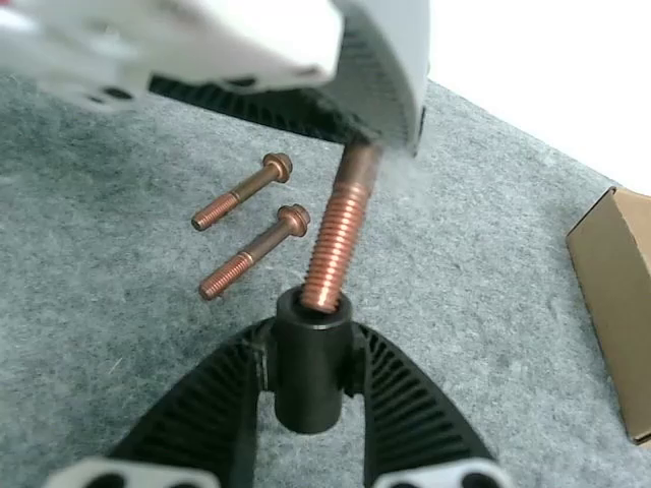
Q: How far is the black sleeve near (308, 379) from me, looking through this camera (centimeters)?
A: 11.2 cm
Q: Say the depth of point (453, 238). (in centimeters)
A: 30.3 cm
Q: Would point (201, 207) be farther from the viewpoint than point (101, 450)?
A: yes
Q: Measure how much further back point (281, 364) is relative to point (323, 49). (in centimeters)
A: 5.1 cm
